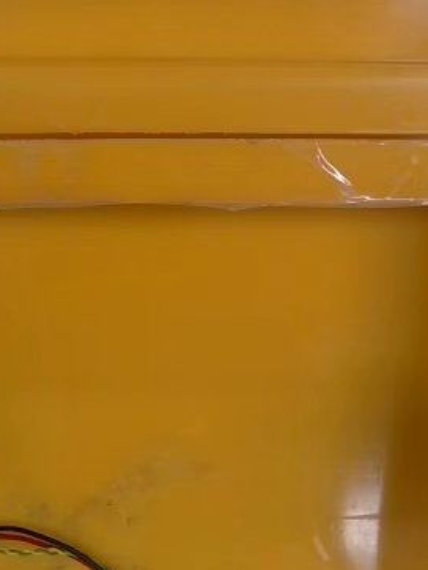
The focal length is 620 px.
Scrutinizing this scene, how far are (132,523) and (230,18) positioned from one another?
19.1cm

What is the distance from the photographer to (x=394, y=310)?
9.35 inches

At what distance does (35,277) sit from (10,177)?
77 millimetres

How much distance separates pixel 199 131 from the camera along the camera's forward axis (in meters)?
0.14

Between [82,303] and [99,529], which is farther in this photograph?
[99,529]

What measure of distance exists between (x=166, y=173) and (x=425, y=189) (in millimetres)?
63

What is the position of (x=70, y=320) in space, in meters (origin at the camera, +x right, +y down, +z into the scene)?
(-0.052, 0.013, 0.220)

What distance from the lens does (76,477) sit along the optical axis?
238mm

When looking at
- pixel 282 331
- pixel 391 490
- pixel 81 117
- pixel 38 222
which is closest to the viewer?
pixel 81 117

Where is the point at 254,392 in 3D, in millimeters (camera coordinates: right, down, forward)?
(15, 41, 239)

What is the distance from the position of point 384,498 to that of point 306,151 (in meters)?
0.17

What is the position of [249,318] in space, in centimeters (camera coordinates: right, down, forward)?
(1.2, 1.2, 23.0)

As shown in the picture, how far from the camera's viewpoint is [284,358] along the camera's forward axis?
9.31 inches

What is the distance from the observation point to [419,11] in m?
0.21

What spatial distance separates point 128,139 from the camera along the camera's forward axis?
0.14 metres

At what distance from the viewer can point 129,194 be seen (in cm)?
14.7

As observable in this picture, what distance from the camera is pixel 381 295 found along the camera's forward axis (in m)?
0.23

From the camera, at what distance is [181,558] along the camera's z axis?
255 millimetres

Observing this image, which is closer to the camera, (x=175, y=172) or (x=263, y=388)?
(x=175, y=172)

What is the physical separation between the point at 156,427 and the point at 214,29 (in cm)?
14.2

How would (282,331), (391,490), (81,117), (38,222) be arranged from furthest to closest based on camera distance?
(391,490)
(282,331)
(38,222)
(81,117)

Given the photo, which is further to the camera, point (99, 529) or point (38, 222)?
point (99, 529)
